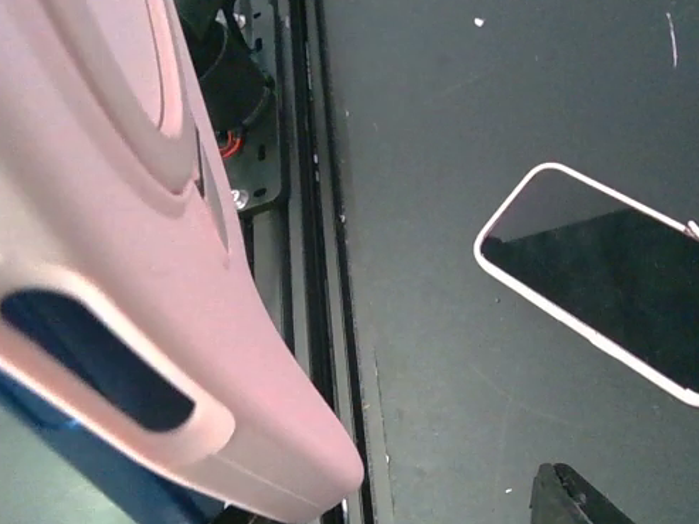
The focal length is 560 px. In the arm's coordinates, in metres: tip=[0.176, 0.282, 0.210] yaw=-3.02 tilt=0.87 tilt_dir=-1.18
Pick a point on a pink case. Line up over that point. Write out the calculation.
Pink case: at (43, 220)
Spot straight below the gripper: (420, 493)
Error right in the image ~ -0.003 m
Error up in the image ~ 0.015 m
Image right, in the arm's axes = (cos(yaw), sin(yaw)) = (cos(-3.02), sin(-3.02)) = (-0.993, -0.121)
Image up, in the arm's axes = (-sin(yaw), cos(yaw)) = (0.121, -0.993)
Move = error right * image right + error up * image up = -0.003 * (-0.993, -0.121) + 0.015 * (0.121, -0.993) = (0.005, -0.015) m
New position = tip + move = (0.176, 0.282) + (0.005, -0.015) = (0.181, 0.267) m
Distance to move = sqrt(0.005**2 + (-0.015)**2) = 0.016 m
Lined up before moving (within 0.02 m)? 0.016 < 0.02, so yes
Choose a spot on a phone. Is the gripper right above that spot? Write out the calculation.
Phone: at (675, 305)
Spot straight below the gripper: (420, 493)
Error right in the image ~ 0.074 m
Error up in the image ~ 0.095 m
Image right, in the arm's axes = (cos(yaw), sin(yaw)) = (cos(-3.02), sin(-3.02)) = (-0.993, -0.121)
Image up, in the arm's axes = (-sin(yaw), cos(yaw)) = (0.121, -0.993)
Move = error right * image right + error up * image up = 0.074 * (-0.993, -0.121) + 0.095 * (0.121, -0.993) = (-0.062, -0.103) m
New position = tip + move = (0.176, 0.282) + (-0.062, -0.103) = (0.114, 0.179) m
Distance to move = sqrt((-0.062)**2 + (-0.103)**2) = 0.120 m
Lined up (within 0.02 m)? 0.120 >= 0.02, so no
